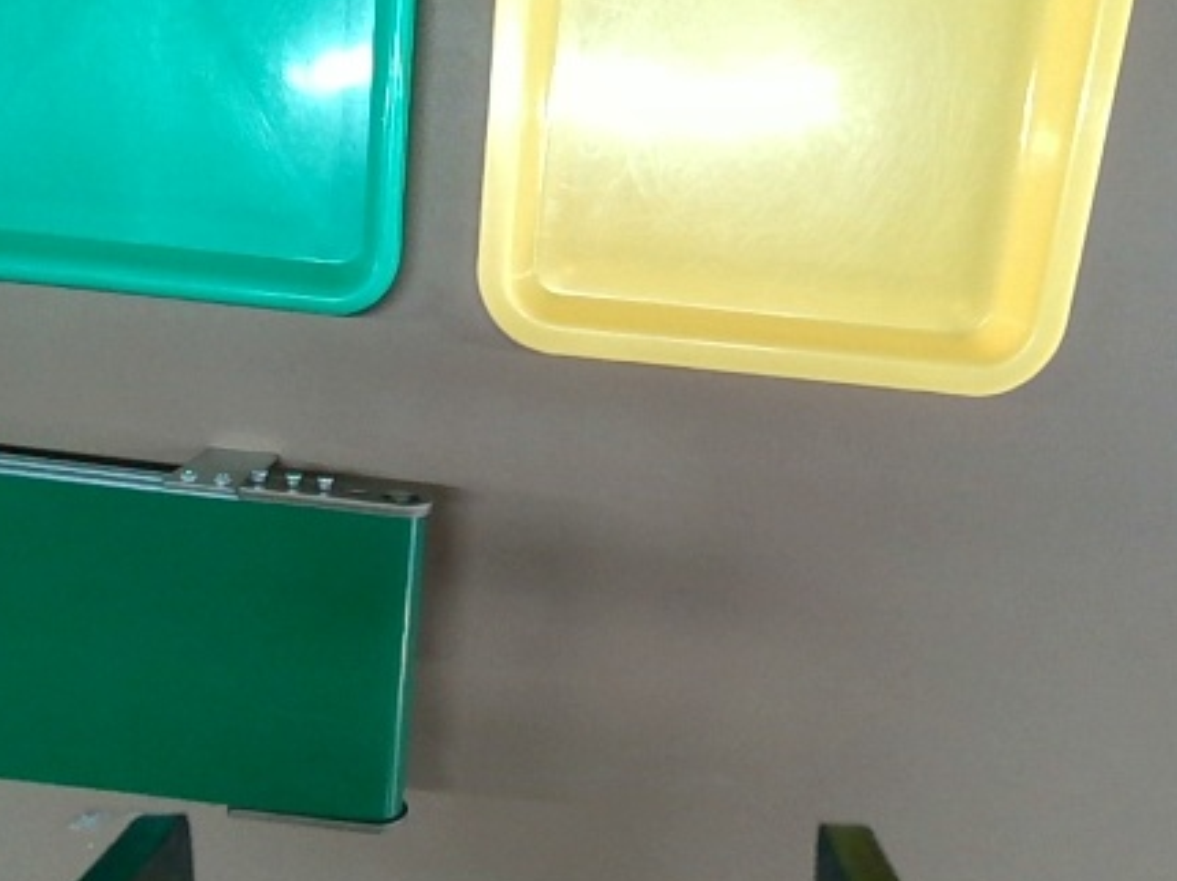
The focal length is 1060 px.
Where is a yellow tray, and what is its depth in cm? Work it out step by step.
Location: (811, 36)
Edges: (493, 59), (1110, 101)
Apparent size = √((1110 - 493)² + (101 - 59)²) = 618 px
Actual size ≈ 26.5 cm
Distance from the camera = focal length × actual size / apparent size = 1060 × 26.5 / 618 = 45.5 cm
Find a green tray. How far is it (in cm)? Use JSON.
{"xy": [124, 20], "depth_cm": 47.3}
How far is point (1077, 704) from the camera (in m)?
0.550
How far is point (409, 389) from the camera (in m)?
0.514
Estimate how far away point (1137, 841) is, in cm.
56.9
